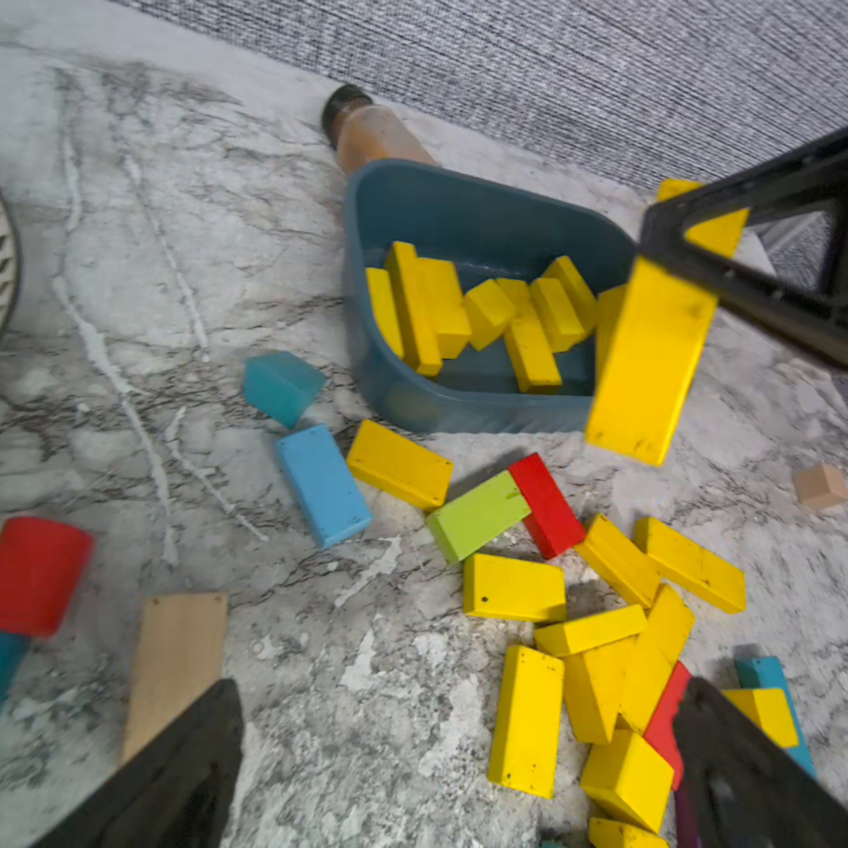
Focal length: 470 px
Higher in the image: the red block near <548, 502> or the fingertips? The red block near <548, 502>.
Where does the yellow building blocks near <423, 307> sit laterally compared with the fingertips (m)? Left: 0.017 meters.
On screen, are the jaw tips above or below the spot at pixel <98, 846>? Above.
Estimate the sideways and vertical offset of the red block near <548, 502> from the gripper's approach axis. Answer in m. Right: 0.060 meters; down: 0.082 meters.
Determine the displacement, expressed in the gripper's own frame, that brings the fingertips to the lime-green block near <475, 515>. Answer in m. Right: 0.014 meters; down: 0.074 meters; forward: 0.158 meters.
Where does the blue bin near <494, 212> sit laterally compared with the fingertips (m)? Right: 0.031 meters.
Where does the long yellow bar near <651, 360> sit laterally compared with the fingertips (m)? Right: 0.076 meters.
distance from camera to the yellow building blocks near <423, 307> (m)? 0.293 meters.
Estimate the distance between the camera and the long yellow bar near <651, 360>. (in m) 0.180 meters.
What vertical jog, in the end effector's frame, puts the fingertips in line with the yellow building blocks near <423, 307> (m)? Up: 0.020 meters.
